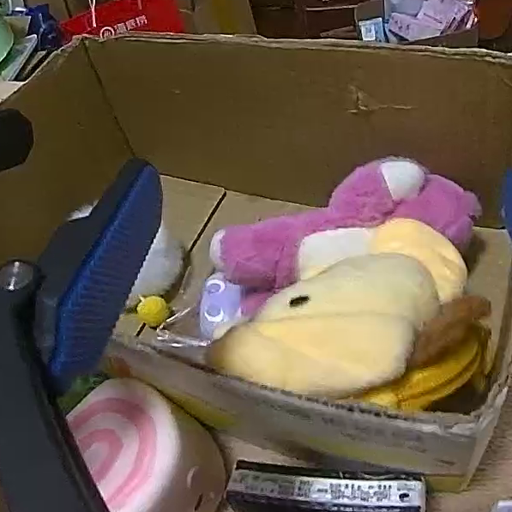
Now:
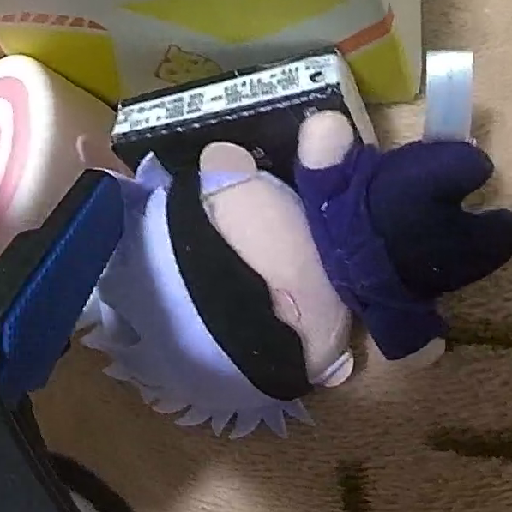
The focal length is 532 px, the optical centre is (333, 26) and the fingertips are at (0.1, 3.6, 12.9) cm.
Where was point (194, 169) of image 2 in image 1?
out of view
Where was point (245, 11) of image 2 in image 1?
[370, 451]
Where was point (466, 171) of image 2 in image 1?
out of view
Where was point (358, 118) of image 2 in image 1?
out of view
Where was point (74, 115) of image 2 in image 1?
[189, 450]
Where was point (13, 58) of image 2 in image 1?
[140, 386]
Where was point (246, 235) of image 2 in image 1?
out of view
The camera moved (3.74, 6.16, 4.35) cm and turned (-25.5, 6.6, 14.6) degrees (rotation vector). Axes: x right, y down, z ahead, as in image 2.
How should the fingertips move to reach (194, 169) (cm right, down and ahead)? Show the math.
Same point in image 1: out of view, so can't triangulate
Depth by eye ≈ 11.9 cm
Right of the camera ≈ -3.3 cm
Down from the camera ≈ 3.4 cm
From the fingertips = (right, down, depth) − fingertips = (-3.3, 3.4, 11.9) − (0.1, 3.6, 12.9) = (-3.4, -0.2, -1.0) cm
If I closed now, would that point be between the fingertips? maybe
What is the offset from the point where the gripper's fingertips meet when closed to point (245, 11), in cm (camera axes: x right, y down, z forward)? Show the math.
Same point in image 1: (370, 451)
Lens distortion: too large to triangulate
Depth by eye ≈ 11.9 cm
Right of the camera = (x − centre x) × depth / focal length = (245 − 333) × 11.9 / 532 = -2.0 cm
Down from the camera = (y − centre y) × depth / focal length = (11 − 26) × 11.9 / 532 = -0.3 cm
From the fingertips = (right, down, depth) − fingertips = (-2.0, -0.3, 11.9) − (0.1, 3.6, 12.9) = (-2.1, -3.9, -1.0) cm
If I closed now, would that point be between the fingertips? no
